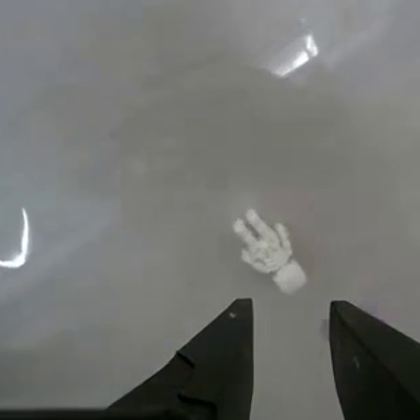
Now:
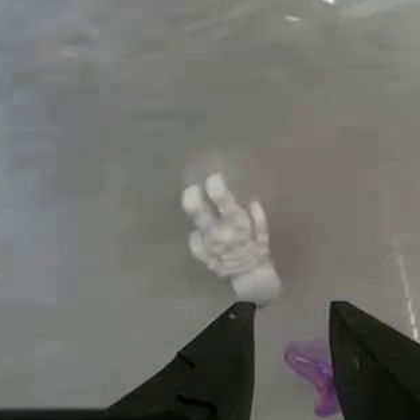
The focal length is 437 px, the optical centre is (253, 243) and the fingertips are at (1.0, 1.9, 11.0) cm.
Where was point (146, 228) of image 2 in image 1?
[202, 254]
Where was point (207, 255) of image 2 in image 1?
[253, 261]
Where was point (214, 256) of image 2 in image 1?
[258, 261]
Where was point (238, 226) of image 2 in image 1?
[270, 238]
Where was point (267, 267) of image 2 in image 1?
[294, 263]
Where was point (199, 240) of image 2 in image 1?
[246, 253]
